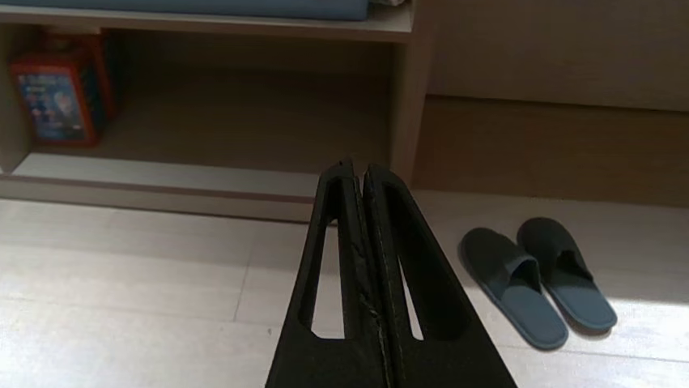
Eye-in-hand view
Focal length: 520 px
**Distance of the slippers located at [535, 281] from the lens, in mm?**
955 mm.

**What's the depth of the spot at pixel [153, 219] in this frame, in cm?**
106.4 cm.

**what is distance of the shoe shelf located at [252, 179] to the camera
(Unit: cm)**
106.4 cm.

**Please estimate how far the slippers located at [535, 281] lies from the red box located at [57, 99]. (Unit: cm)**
99.8 cm.

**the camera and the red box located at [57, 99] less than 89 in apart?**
Yes.

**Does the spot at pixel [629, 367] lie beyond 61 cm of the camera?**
Yes.

